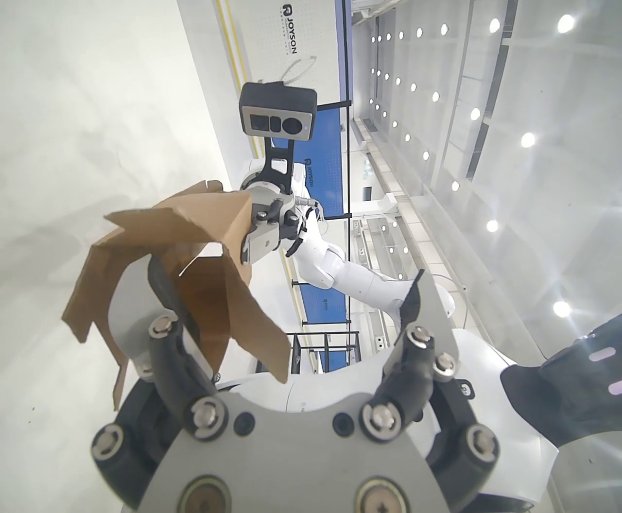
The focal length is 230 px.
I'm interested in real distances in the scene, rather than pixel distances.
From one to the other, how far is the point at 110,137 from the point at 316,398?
22.05 inches

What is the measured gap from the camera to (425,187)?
5.450 meters

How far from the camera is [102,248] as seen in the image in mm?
128

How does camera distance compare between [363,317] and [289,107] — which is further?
[363,317]

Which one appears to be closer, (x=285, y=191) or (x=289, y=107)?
(x=289, y=107)

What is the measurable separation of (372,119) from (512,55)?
4.083 m

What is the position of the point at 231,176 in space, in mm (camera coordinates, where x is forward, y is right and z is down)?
(2141, -611, -780)

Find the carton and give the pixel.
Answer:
[194, 253]

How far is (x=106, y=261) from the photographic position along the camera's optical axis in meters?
0.130

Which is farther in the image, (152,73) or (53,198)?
(152,73)

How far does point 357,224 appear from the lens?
656.1 centimetres

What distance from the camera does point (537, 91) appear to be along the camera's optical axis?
9.323 ft

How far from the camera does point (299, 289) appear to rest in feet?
14.099

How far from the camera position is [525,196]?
331.7 cm

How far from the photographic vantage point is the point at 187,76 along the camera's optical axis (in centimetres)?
46.7

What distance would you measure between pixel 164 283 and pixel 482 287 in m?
5.419

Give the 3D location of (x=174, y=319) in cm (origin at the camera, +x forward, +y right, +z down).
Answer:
(8.2, -4.4, 2.1)

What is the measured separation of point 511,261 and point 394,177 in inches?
147.68
